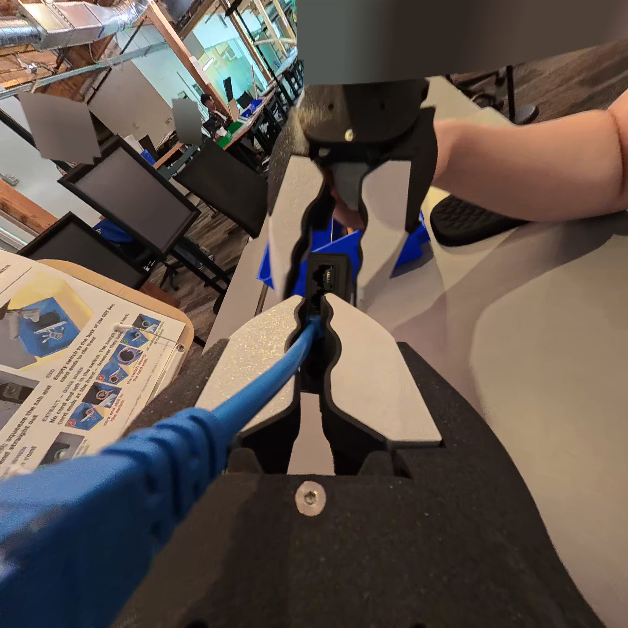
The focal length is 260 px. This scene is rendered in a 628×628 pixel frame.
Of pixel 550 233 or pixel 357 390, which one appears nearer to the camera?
pixel 357 390

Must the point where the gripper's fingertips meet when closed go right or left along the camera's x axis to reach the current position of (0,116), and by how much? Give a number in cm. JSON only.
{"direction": "left", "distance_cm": 157.6}

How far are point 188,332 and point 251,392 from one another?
420 mm

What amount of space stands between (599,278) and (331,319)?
34.0 centimetres

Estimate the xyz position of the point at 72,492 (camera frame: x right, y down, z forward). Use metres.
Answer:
(-0.029, 0.022, 0.032)

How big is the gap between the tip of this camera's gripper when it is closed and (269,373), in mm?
75

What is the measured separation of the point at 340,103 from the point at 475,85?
9.859 feet

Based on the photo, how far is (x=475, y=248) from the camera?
0.388 m

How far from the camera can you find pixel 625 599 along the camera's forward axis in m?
0.165

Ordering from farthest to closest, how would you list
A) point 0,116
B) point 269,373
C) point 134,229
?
point 0,116, point 134,229, point 269,373

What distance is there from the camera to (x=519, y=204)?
10.68 inches

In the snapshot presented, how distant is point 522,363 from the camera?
0.886 feet

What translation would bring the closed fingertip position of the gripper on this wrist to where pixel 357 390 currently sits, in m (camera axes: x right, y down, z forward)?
(0.013, 0.030, -0.068)

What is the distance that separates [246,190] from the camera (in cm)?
138.2

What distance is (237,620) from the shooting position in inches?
1.44

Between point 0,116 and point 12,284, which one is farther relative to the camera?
point 0,116

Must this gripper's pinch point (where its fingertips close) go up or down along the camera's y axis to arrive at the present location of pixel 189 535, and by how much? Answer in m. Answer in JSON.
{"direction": "down", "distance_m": 0.045}

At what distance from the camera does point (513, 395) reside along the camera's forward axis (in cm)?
25.9

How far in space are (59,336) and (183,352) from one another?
5.72 inches

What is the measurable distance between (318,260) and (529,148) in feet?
0.802

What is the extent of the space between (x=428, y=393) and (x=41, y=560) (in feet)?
0.256

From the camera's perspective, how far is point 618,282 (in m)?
0.266

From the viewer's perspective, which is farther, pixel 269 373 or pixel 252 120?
pixel 252 120

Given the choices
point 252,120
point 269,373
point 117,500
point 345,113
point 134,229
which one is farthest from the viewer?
point 252,120

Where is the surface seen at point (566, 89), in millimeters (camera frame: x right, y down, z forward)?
(1504, -1340, 1570)

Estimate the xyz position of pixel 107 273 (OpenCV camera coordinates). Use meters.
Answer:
(-0.751, -0.148, 0.960)

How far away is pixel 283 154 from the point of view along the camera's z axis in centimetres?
16.8
